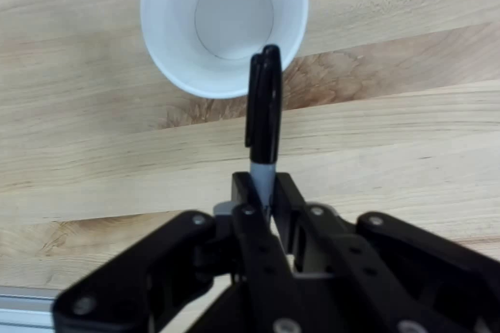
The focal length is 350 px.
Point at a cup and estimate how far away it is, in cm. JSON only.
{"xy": [210, 25], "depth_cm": 28.0}
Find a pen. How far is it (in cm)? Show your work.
Pixel: (264, 105)
Endpoints: (245, 130), (279, 133)
Apparent span = √((279 − 245)² + (133 − 130)²) = 34 px
Real span ≈ 1.5 cm
Depth = focal length × real span / apparent span = 350 × 1.5 / 34 = 15.4 cm
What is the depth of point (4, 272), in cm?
42.1
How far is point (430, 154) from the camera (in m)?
0.296
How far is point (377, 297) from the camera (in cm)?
7.8
